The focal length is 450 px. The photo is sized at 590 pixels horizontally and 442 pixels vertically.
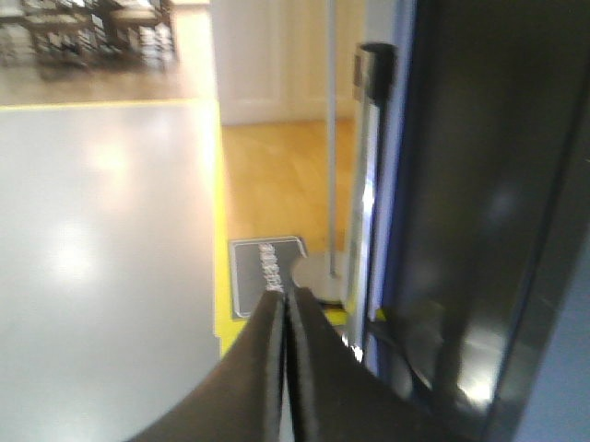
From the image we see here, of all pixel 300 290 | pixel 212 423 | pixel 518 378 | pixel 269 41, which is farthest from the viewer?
pixel 269 41

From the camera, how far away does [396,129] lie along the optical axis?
109.3 cm

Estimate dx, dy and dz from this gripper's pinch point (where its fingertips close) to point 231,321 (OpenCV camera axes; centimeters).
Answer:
(-16.3, 33.4, 127.9)

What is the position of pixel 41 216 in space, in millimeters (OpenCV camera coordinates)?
(-1047, 57, 1976)

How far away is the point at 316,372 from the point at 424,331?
108.0cm

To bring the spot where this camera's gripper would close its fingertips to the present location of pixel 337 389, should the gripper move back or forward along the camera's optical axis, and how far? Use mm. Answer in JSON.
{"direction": "back", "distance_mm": 49}

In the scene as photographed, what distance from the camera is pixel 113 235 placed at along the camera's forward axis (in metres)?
1.86

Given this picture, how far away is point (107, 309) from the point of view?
152.1 centimetres

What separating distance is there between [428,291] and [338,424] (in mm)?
1032

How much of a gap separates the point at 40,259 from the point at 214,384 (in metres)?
1.91

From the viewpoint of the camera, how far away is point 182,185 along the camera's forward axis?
215.1 centimetres

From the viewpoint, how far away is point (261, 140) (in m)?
2.53

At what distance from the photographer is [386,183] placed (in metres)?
1.13

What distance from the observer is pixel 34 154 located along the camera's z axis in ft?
8.16

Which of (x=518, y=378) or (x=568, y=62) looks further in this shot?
(x=518, y=378)

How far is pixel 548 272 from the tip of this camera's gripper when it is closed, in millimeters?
639

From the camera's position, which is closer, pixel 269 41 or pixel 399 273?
pixel 399 273

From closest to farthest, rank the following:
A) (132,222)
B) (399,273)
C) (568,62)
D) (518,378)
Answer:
1. (568,62)
2. (518,378)
3. (399,273)
4. (132,222)

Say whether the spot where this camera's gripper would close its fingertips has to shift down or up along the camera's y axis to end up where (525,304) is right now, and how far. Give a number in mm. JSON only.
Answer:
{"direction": "down", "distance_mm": 121}

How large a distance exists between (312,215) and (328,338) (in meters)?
1.78

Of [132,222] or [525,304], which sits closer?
[525,304]

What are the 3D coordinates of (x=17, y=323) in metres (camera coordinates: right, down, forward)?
(-0.857, 0.386, 1.474)

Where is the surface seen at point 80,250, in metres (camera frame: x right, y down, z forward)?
(-0.793, 0.184, 1.779)

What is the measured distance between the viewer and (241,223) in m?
1.85

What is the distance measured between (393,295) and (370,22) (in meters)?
0.71

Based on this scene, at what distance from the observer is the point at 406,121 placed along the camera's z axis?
41.98 inches

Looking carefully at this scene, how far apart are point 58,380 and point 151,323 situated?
294mm
